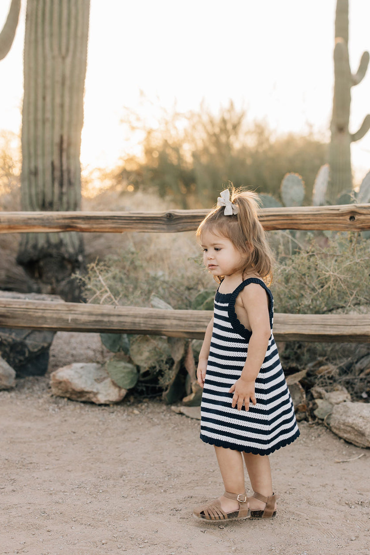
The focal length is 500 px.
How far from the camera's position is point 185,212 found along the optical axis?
9.61 feet

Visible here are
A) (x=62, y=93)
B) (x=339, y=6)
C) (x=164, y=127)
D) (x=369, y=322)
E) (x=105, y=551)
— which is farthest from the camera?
(x=164, y=127)

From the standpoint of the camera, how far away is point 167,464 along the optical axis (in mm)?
2435

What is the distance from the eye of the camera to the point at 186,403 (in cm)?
310

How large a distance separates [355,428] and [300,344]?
818 millimetres

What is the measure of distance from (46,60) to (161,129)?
7.17m

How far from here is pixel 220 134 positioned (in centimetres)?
1136

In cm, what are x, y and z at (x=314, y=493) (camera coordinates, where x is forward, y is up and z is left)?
(214, -92, -55)

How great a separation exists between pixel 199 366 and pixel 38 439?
1.18 metres

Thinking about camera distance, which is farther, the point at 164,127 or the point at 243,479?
the point at 164,127

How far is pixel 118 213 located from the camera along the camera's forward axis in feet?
10.0

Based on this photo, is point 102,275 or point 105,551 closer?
point 105,551

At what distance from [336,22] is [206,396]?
22.4 ft

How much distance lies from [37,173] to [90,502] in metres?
3.54

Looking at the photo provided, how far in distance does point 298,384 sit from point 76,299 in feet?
8.98

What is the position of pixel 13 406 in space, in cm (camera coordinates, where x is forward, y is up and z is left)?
(313, -81, 107)

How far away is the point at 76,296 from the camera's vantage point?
5033mm

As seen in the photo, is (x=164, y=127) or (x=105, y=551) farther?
(x=164, y=127)

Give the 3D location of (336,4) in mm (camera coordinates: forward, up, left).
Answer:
(7013, 3844, -2138)

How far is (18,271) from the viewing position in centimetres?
559

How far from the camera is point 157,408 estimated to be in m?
3.18

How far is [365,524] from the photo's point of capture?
6.15ft

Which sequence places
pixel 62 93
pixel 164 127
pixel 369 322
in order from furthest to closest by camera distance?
pixel 164 127 > pixel 62 93 > pixel 369 322
